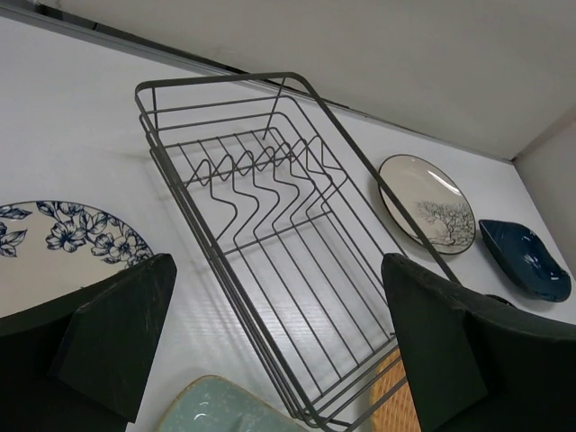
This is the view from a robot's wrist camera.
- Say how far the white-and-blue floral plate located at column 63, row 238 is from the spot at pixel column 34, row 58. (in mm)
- It comes to 289 millimeters.
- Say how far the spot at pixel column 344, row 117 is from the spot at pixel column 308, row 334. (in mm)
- It comes to 450 millimeters.
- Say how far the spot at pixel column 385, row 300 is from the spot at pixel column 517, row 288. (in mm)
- It comes to 314 millimeters.
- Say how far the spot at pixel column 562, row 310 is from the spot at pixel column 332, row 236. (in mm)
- It comes to 492 millimeters.
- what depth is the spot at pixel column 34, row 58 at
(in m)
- The spot at pixel column 34, row 58 sits about 0.477 meters away.
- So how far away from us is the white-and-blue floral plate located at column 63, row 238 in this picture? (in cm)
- Its depth is about 36.5 centimeters.
